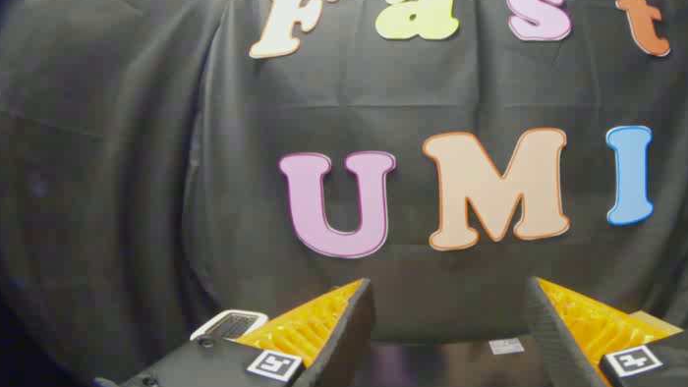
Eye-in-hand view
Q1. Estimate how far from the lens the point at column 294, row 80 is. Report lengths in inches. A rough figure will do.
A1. approx. 32 inches

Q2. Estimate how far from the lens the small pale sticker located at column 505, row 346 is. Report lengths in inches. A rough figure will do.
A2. approx. 23 inches

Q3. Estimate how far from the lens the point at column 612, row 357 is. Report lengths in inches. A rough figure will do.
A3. approx. 2 inches

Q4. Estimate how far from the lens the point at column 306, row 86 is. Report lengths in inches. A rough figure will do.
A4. approx. 32 inches

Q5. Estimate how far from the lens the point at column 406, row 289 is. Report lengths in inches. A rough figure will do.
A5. approx. 29 inches

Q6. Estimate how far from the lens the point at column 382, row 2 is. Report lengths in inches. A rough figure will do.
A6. approx. 30 inches

